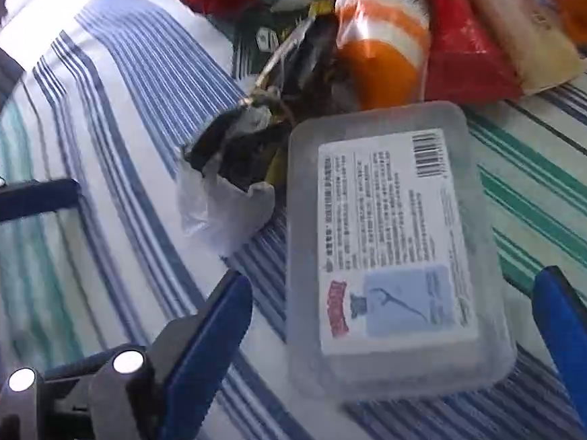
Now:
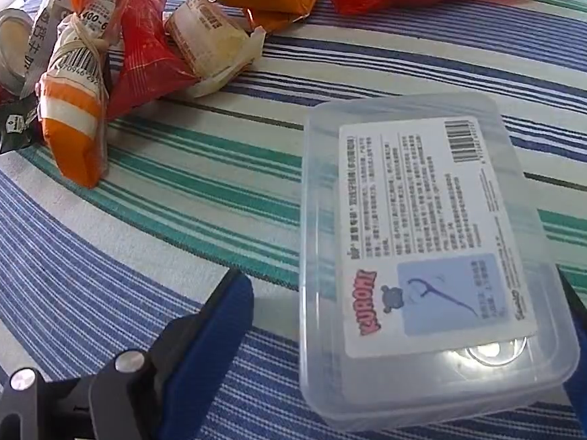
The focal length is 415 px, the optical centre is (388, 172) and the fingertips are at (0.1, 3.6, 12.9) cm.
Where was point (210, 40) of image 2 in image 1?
[540, 42]
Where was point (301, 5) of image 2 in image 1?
out of view
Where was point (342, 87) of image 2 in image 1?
out of view
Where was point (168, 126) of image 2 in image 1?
[482, 119]
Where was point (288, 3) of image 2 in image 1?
out of view
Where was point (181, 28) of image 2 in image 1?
[498, 6]
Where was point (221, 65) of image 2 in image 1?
[553, 77]
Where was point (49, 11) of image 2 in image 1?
out of view
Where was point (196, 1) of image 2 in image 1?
out of view
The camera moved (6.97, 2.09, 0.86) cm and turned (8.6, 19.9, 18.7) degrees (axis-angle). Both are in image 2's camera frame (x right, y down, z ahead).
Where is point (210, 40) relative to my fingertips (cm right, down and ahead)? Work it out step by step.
Same point in image 1: (540, 42)
Lens distortion: too large to triangulate
Depth ≈ 16.8 cm
Right of the camera ≈ -8.0 cm
Down from the camera ≈ -6.0 cm
Offset = (right, down, depth) − fingertips = (-8.0, -6.0, 16.8) − (0.1, 3.6, 12.9) = (-8.1, -9.6, 3.9) cm
Between the fingers? no
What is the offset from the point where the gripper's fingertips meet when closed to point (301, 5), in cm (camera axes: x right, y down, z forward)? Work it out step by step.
Same point in image 1: out of view, so can't triangulate
Depth ≈ 20.1 cm
Right of the camera ≈ -4.6 cm
Down from the camera ≈ -8.8 cm
Offset = (right, down, depth) − fingertips = (-4.6, -8.8, 20.1) − (0.1, 3.6, 12.9) = (-4.7, -12.4, 7.2) cm
Between the fingers? no
